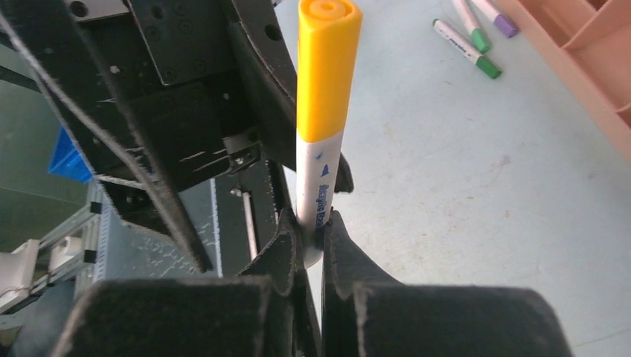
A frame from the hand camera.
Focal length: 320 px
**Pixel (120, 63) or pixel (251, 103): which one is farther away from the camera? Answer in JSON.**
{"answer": "pixel (251, 103)"}

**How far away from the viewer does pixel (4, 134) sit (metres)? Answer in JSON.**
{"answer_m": 1.342}

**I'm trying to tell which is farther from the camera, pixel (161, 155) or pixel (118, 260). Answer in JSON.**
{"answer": "pixel (118, 260)"}

